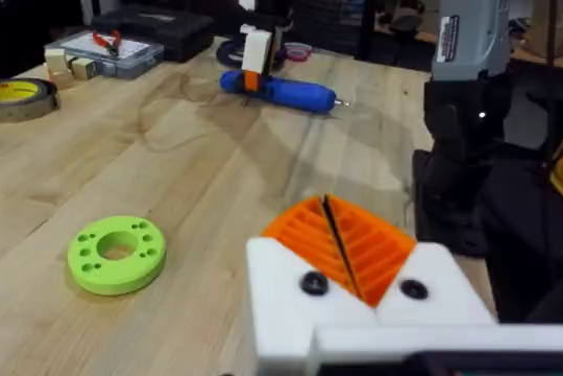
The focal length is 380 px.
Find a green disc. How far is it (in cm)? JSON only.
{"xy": [117, 245], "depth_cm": 37.7}
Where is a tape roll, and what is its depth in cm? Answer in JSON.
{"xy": [16, 99], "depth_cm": 59.5}
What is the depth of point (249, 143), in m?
0.560
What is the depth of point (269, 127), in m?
0.602
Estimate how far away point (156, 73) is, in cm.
74.9
